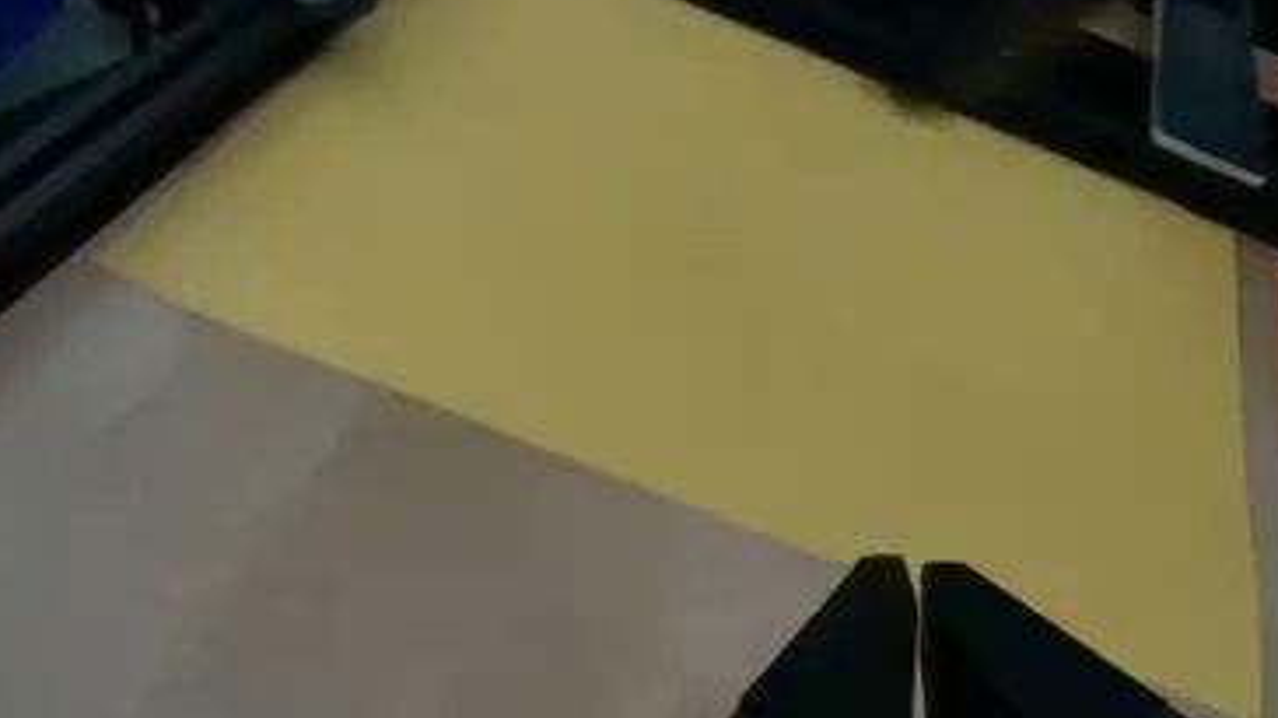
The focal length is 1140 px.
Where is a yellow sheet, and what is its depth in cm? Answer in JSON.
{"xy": [575, 211], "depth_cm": 35.1}
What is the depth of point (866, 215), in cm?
39.4
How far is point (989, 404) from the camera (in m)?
0.35
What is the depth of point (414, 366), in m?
0.29
